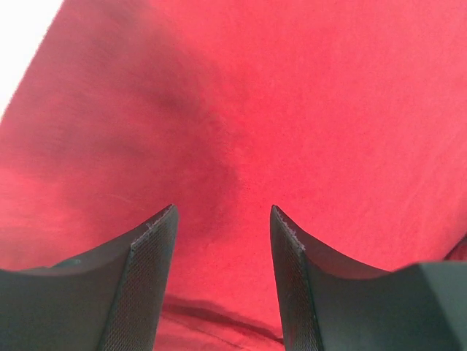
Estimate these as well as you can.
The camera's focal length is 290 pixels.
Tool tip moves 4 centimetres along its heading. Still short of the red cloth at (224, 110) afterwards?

Yes.

